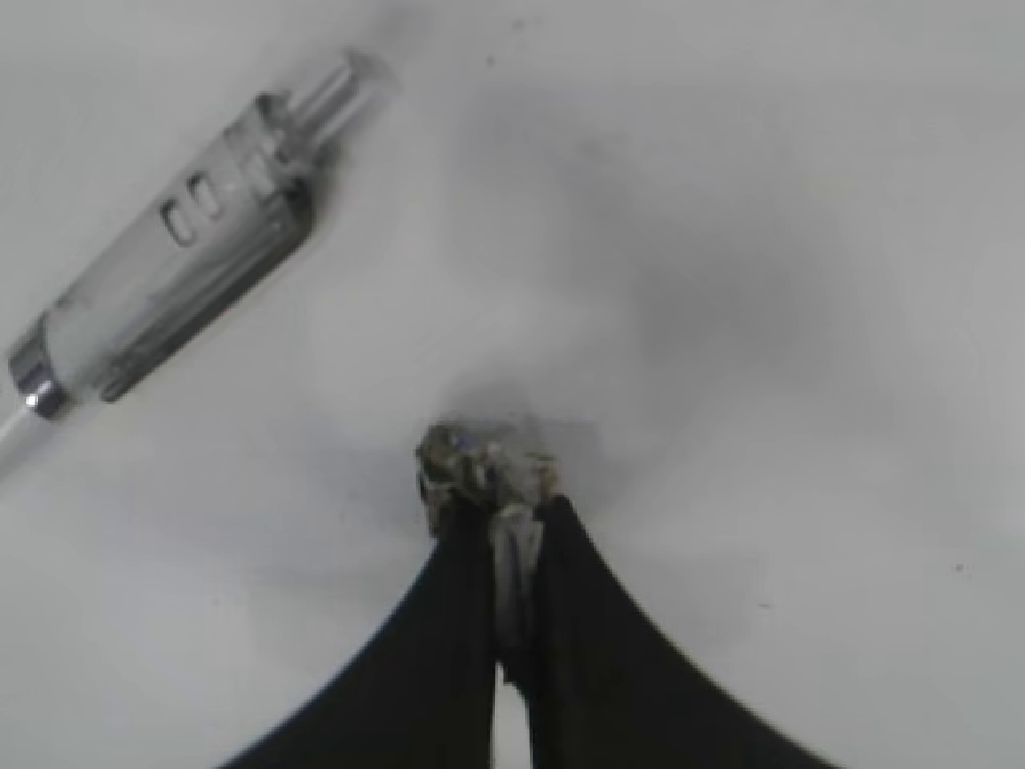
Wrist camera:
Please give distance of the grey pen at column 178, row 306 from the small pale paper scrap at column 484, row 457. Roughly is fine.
2 inches
